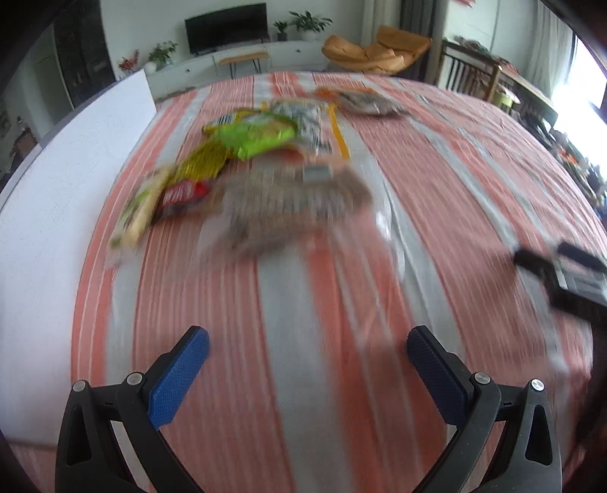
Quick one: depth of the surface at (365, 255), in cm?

13.4 cm

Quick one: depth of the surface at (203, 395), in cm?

9.2 cm

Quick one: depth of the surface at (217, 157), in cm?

16.7 cm

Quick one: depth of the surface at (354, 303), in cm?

11.8 cm

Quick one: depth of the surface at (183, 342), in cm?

8.6 cm

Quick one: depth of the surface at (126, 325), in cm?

10.8 cm

